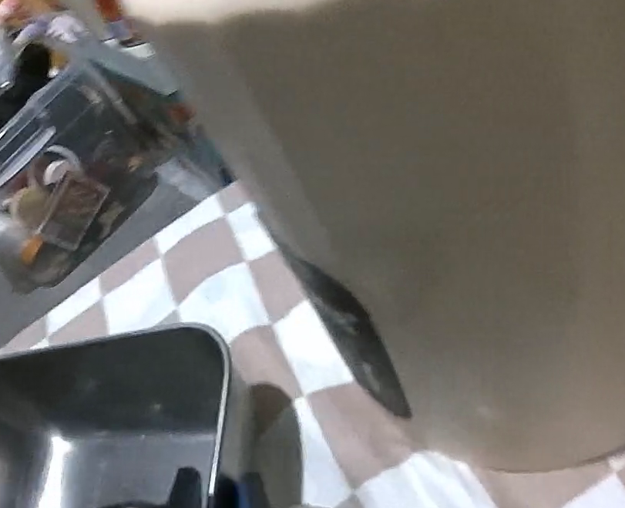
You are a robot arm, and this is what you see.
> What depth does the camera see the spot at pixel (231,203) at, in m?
approximately 0.283 m
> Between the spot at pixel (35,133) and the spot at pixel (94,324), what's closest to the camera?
the spot at pixel (94,324)
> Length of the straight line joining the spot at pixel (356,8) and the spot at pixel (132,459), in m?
approximately 0.188 m
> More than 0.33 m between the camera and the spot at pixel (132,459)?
no
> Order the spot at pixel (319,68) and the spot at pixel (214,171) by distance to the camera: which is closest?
the spot at pixel (319,68)
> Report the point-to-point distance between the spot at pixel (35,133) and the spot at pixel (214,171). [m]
approximately 0.199 m
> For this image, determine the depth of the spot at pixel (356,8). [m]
approximately 0.077 m
